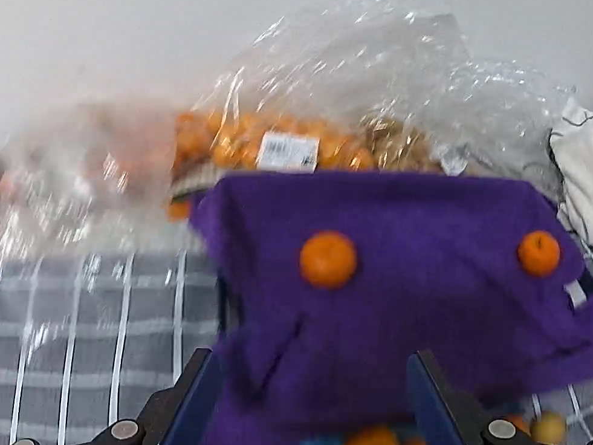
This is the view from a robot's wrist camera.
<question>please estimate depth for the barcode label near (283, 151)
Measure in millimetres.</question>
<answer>357</answer>
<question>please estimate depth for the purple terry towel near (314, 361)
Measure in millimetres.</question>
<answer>239</answer>
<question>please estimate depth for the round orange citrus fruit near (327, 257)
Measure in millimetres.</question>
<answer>264</answer>
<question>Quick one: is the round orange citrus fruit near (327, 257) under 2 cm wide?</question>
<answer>No.</answer>
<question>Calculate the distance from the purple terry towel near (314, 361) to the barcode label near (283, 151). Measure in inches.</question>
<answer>8.4</answer>
